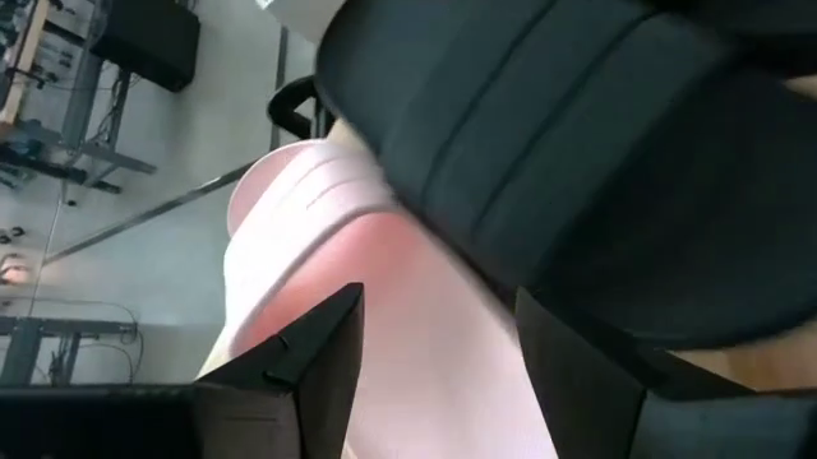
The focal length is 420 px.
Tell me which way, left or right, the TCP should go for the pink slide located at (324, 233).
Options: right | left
left

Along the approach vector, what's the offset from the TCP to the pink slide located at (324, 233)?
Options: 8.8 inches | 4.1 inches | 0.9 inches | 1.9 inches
1.9 inches

